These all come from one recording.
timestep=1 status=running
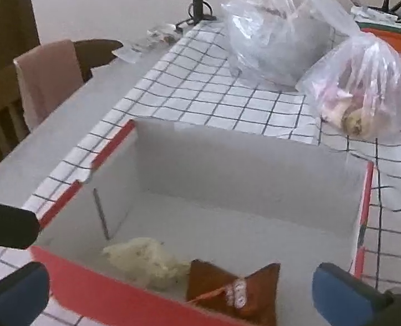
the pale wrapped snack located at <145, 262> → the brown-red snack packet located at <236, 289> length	3.6 inches
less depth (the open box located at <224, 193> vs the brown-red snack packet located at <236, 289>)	the brown-red snack packet
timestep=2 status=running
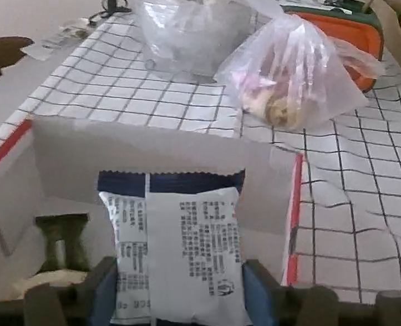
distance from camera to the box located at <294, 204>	12.1 inches
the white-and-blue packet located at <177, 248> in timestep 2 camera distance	5.2 inches
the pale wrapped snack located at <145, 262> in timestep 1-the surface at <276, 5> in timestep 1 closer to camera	the pale wrapped snack located at <145, 262> in timestep 1
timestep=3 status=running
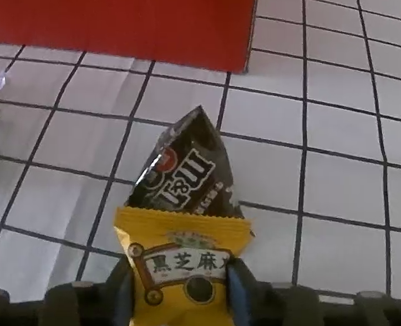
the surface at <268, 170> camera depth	8.0 inches
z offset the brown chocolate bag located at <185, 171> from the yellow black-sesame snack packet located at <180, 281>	1.5 inches
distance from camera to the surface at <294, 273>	6.9 inches
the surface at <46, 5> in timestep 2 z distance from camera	40.3 inches
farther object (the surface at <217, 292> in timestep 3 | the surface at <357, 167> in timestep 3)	the surface at <357, 167> in timestep 3
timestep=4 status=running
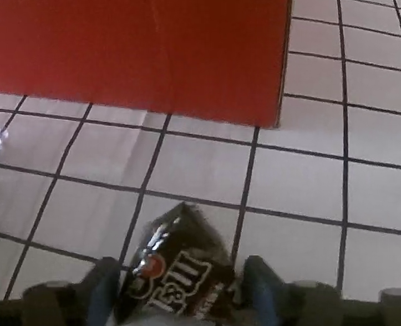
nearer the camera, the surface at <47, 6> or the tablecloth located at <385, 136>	the surface at <47, 6>
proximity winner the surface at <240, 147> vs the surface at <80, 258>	the surface at <80, 258>
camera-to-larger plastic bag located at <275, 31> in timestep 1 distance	26.4 inches
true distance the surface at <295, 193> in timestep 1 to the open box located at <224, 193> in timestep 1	3.3 inches
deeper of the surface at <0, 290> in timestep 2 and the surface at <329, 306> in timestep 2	the surface at <0, 290> in timestep 2
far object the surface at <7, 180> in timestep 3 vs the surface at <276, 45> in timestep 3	the surface at <276, 45> in timestep 3
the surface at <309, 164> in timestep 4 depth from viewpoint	7.6 inches
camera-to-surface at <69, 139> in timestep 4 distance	8.3 inches
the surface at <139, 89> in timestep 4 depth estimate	8.0 inches
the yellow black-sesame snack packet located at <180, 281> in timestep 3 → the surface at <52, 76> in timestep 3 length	6.5 inches
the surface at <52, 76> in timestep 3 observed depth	9.3 inches
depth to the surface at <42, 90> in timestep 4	8.8 inches
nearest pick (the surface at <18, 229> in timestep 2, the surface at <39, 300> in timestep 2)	the surface at <39, 300> in timestep 2
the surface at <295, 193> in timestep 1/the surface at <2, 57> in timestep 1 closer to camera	the surface at <295, 193> in timestep 1
